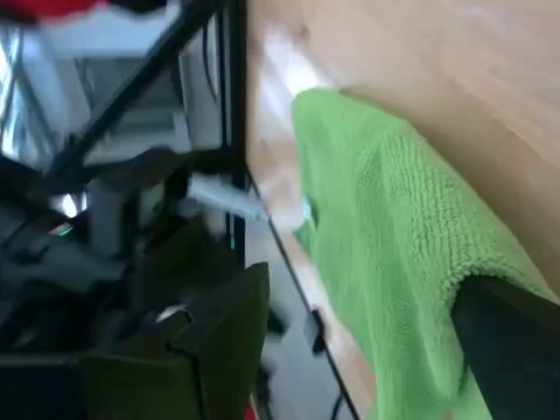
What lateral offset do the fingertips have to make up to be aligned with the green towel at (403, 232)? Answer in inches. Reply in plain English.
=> I need to move sideways to line up with the green towel at (403, 232), and the move is 0.6in right.
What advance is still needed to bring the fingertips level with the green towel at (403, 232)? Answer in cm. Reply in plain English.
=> Along the gripper's pointing direction, the green towel at (403, 232) lies ahead of the fingertips by 1.7cm.
